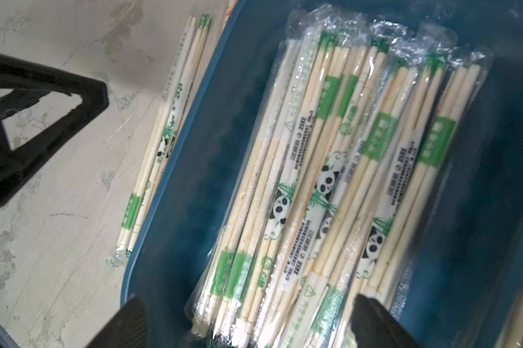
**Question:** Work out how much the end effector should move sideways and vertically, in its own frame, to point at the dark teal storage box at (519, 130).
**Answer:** right by 0.133 metres and up by 0.024 metres

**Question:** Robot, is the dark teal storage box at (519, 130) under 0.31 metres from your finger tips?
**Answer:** yep

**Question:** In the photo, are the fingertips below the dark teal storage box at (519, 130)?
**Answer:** yep

